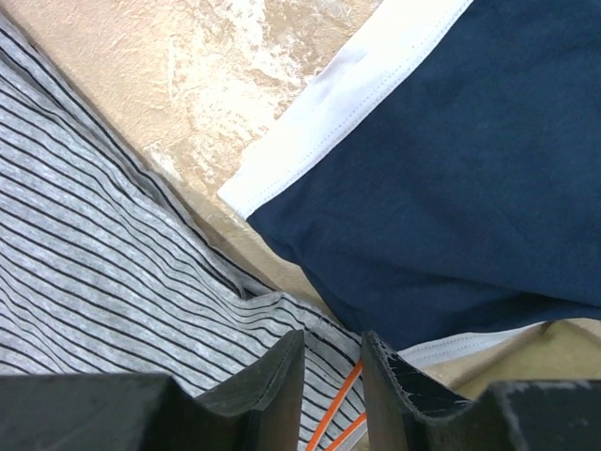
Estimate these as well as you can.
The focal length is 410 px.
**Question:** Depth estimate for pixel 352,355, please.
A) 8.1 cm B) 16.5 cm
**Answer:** B

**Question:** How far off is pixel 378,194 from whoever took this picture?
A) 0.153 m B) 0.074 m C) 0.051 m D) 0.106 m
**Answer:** A

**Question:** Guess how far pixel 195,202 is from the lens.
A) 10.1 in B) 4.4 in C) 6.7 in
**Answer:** C

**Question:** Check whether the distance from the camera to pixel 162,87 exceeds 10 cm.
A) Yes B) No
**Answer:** A

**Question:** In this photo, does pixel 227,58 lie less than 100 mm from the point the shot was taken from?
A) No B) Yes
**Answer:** A

